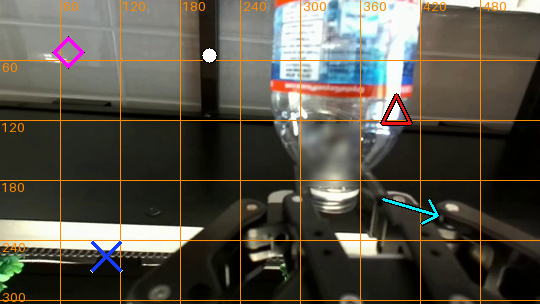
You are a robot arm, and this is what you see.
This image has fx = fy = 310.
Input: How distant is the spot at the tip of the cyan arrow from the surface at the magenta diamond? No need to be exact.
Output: 0.53 m
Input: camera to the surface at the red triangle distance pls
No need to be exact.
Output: 0.14 m
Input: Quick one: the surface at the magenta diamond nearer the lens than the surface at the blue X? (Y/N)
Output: N
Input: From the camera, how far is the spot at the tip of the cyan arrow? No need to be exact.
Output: 0.12 m
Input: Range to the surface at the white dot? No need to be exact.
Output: 0.44 m
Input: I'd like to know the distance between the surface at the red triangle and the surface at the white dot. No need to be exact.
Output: 0.36 m
